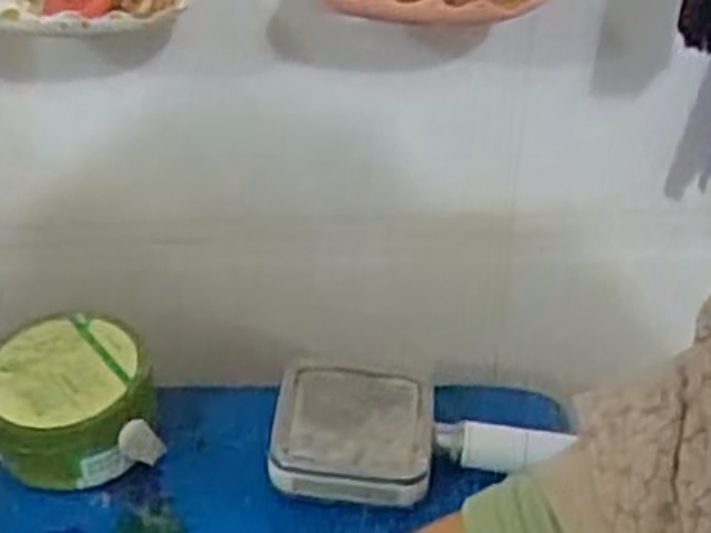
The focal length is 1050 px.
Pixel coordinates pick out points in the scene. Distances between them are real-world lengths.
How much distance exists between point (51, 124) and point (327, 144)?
0.179 m

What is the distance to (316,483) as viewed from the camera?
23.31 inches

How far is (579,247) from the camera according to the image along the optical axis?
72.0cm

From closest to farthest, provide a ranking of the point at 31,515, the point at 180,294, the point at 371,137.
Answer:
the point at 31,515 < the point at 371,137 < the point at 180,294

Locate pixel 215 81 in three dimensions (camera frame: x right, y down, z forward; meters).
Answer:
(-0.086, -0.112, 0.637)

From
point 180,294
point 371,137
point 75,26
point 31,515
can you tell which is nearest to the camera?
point 75,26

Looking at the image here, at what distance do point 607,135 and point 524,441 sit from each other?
0.206 meters

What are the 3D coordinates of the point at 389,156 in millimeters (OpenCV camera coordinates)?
(22, -72, 693)

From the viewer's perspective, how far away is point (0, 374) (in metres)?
0.609

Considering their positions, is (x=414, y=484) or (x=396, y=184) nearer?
(x=414, y=484)

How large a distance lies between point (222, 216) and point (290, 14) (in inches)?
6.21

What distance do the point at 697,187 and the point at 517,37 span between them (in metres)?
0.171

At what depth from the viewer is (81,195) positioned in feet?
2.331

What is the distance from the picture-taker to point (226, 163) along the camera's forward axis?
0.686m

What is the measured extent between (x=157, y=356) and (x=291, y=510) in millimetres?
211

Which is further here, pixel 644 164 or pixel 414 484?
pixel 644 164

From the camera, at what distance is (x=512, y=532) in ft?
1.426

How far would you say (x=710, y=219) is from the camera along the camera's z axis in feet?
2.339

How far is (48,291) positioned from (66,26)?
0.915 feet

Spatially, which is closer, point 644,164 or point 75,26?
point 75,26

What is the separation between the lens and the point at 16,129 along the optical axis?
673 mm

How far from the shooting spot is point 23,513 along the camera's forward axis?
591mm

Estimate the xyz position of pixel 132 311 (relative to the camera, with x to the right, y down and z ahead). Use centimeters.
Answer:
(-16.2, 3.3, 75.5)
